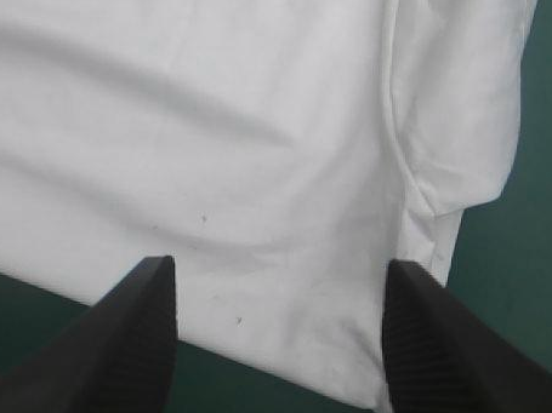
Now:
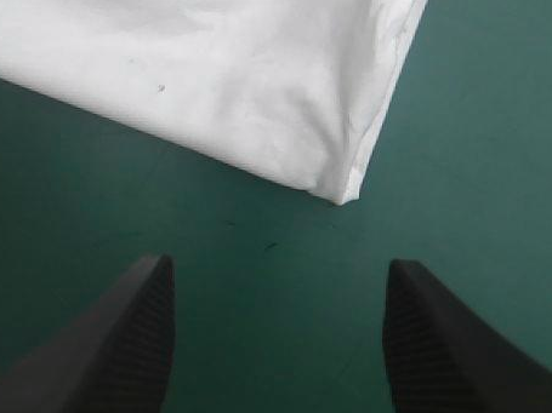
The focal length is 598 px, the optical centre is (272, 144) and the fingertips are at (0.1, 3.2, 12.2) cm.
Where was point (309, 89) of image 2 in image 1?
[359, 319]
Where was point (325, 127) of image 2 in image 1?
[375, 353]
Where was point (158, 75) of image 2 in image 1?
[236, 309]
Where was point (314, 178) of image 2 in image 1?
[374, 399]
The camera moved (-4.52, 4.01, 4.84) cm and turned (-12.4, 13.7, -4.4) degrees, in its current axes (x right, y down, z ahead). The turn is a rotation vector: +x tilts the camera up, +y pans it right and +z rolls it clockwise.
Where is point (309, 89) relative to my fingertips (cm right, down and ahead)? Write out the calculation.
In image 1: (359, 319)
Lens distortion: small
Corrected for the turn = (359, 319) rotated by (12.4, -13.7, 4.4) degrees = (206, 184)
Shift in x = 206 − 309 = -103 px
Pixels from centre = 206 − 272 = -66 px
Depth = (focal length × move right − pixels from centre × move ahead) ÷ shift = (598 × (-4.52) − (-66) × 4.84) ÷ (-103) = (-2702.96 − (-319.44)) ÷ (-103) = -2383.52 ÷ (-103) = 23.1 cm
Right of the camera = (x − centre x) × depth ÷ focal length = (309 − 272) × 23.1 ÷ 598 = 1.4 cm
Down from the camera = (y − centre y) × depth ÷ focal length = (89 − 144) × 23.1 ÷ 598 = -2.1 cm
Offset = (right, down, depth) − fingertips = (1.4, -2.1, 23.1) − (0.1, 3.2, 12.2) = (1.3, -5.3, 10.9) cm
Is that point where the fingertips would close? no
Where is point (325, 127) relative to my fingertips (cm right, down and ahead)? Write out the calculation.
In image 1: (375, 353)
Lens distortion: small
Corrected for the turn = (375, 353) rotated by (12.4, -13.7, 4.4) degrees = (218, 216)
Shift in x = 218 − 325 = -107 px
Pixels from centre = 218 − 272 = -54 px
Depth = (focal length × move right − pixels from centre × move ahead) ÷ shift = (598 × (-4.52) − (-54) × 4.84) ÷ (-107) = (-2702.96 − (-261.36)) ÷ (-107) = -2441.6 ÷ (-107) = 22.8 cm
Right of the camera = (x − centre x) × depth ÷ focal length = (325 − 272) × 22.8 ÷ 598 = 2.0 cm
Down from the camera = (y − centre y) × depth ÷ focal length = (127 − 144) × 22.8 ÷ 598 = -0.6 cm
Offset = (right, down, depth) − fingertips = (2.0, -0.6, 22.8) − (0.1, 3.2, 12.2) = (1.9, -3.8, 10.6) cm
Is that point where the fingertips would close? no
